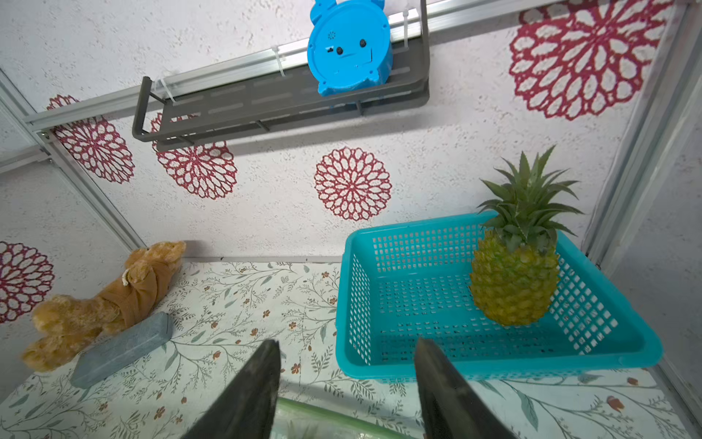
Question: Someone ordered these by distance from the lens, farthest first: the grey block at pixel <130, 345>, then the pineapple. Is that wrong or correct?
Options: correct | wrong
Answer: correct

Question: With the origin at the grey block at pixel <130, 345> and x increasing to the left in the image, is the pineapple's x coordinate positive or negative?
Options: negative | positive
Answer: negative

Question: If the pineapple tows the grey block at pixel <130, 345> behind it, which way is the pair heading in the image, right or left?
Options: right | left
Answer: right

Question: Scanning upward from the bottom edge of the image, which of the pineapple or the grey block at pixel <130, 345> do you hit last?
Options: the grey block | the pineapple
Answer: the pineapple

